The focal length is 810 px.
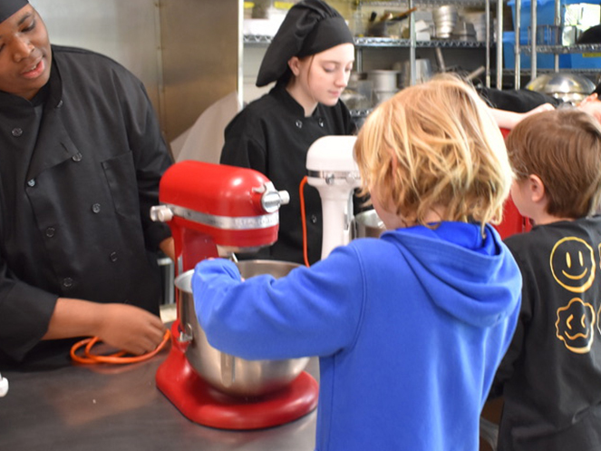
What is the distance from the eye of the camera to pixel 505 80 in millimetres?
4752

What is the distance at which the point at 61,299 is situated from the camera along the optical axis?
5.12 feet

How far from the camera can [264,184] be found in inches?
50.1

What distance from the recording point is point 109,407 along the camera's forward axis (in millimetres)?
1394

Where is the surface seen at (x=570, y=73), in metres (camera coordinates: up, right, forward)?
(0.59, 1.06, 3.09)

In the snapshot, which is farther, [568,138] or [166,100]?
[166,100]

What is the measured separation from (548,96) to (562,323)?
1.29 m

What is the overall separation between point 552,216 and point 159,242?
89cm

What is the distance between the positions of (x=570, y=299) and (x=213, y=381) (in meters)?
0.66

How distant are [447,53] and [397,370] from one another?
399cm

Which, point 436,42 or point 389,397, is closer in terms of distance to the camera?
point 389,397

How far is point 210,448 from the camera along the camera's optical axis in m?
1.22

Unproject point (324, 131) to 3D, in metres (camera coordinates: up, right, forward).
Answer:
(0.26, 0.07, 2.26)

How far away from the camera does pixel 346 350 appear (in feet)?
3.47

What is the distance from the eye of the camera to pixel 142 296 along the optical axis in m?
1.87

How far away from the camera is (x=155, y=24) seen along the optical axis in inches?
124

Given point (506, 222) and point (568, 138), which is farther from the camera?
point (506, 222)

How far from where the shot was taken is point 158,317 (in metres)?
1.69

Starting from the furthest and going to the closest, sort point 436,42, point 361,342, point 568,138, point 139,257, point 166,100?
point 436,42, point 166,100, point 139,257, point 568,138, point 361,342

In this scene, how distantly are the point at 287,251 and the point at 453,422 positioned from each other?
112 cm

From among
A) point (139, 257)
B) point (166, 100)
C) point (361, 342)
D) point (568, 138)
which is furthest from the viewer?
point (166, 100)

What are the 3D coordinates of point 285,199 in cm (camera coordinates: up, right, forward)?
(4, -2, 129)

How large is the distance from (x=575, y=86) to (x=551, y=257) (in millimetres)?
1650
